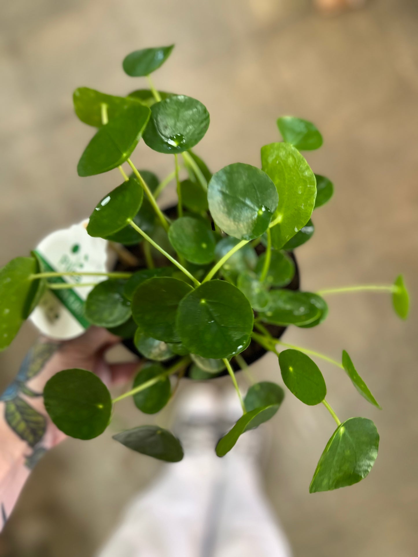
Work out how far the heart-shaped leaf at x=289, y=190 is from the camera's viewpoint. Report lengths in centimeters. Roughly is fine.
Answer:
approximately 28 centimeters
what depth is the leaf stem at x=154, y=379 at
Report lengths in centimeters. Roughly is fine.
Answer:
approximately 35 centimeters
